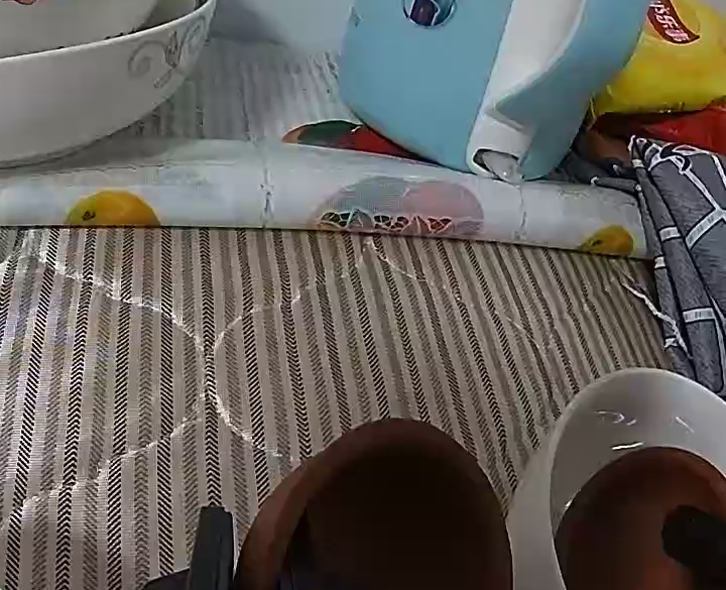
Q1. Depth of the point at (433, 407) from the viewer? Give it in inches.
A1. Around 9.2 inches.

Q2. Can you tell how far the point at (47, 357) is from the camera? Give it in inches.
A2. Around 7.8 inches.

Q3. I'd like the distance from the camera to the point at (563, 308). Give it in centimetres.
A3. Around 29.5 centimetres.

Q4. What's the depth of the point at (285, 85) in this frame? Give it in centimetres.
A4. Around 36.0 centimetres.

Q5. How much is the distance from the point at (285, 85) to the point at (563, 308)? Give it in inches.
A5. Around 8.0 inches.

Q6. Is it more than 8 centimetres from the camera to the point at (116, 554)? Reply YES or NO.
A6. YES.

